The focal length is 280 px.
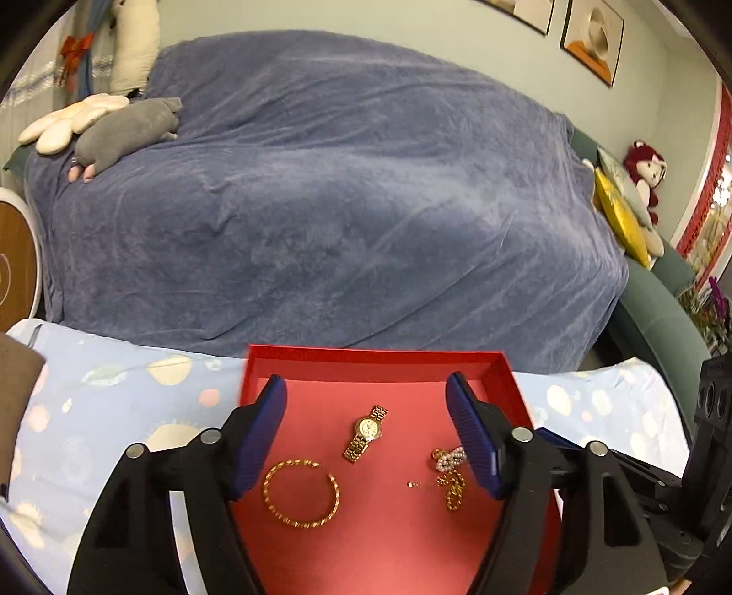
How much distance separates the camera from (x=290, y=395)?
0.239 m

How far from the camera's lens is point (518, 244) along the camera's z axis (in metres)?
0.680

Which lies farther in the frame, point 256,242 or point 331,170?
point 331,170

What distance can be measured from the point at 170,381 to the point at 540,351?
3.139 feet

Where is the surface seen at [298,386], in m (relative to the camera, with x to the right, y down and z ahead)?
(-0.063, 0.072, 0.248)

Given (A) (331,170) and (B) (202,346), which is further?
(B) (202,346)

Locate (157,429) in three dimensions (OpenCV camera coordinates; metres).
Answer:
(-0.182, 0.105, 0.179)

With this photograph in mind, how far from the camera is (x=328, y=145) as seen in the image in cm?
78.0

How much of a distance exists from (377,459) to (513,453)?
6.56 inches

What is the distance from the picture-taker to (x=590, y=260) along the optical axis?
2.436 feet

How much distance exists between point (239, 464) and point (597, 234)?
128.3cm

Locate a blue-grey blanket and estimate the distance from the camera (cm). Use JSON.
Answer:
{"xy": [342, 205], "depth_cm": 59.0}

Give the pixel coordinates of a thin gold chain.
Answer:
[450, 487]

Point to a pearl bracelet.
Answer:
(450, 458)

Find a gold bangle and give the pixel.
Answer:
[300,493]

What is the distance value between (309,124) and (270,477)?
0.935 m

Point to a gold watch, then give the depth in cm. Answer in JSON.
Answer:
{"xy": [366, 432], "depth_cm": 22.0}

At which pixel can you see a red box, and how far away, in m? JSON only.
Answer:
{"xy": [374, 354], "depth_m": 0.237}

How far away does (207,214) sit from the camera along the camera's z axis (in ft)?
1.788

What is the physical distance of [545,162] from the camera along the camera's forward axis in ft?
3.079

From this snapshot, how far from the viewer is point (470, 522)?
179mm

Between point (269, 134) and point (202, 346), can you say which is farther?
point (269, 134)

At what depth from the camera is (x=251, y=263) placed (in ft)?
2.025
